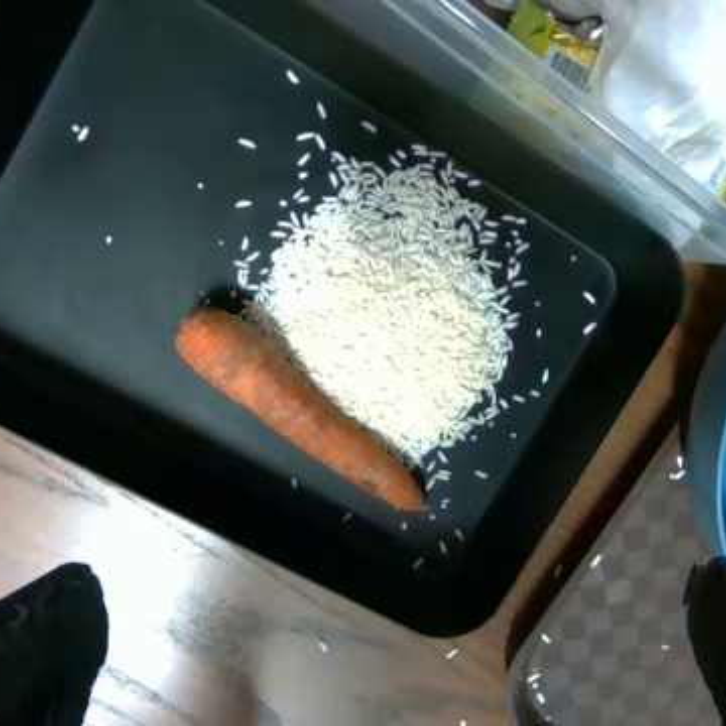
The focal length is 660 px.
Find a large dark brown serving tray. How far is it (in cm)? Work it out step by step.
Pixel: (13, 311)
Opposite edges: (159, 503), (382, 58)
Apparent size = sqrt((382 - 159)^2 + (503 - 58)^2) = 498 px
Real size ≈ 19.4 cm
Depth = focal length * real size / apparent size = 660 * 19.4 / 498 = 25.7 cm
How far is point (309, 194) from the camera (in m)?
0.274
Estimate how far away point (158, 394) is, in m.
0.279
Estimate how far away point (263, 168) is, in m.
0.270
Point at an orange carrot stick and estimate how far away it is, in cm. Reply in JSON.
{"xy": [232, 355], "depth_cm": 25.2}
